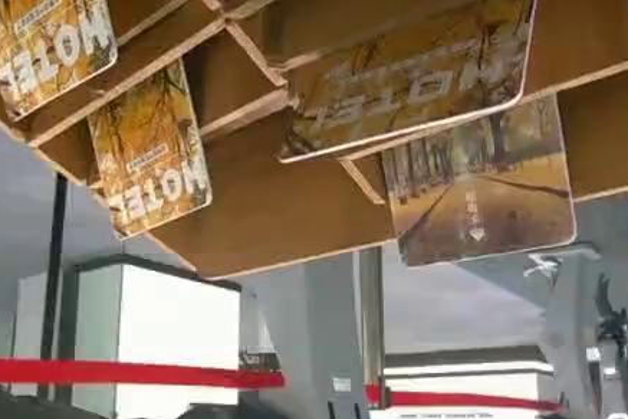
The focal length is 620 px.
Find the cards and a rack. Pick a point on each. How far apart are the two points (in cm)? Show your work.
Cards: at (434, 71), depth ≈ 13.0 cm
Rack: at (270, 213), depth ≈ 23.8 cm
Offset in the image plane ≈ 4.3 cm
Depth offset = 23.8 − 13.0 = 10.8 cm
Total distance = √(offset in the image plane² + depth offset²) = √(4.3² + 10.8²) = 11.6 cm
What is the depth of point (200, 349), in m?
3.555
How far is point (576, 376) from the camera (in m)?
3.024
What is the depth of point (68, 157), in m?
0.227
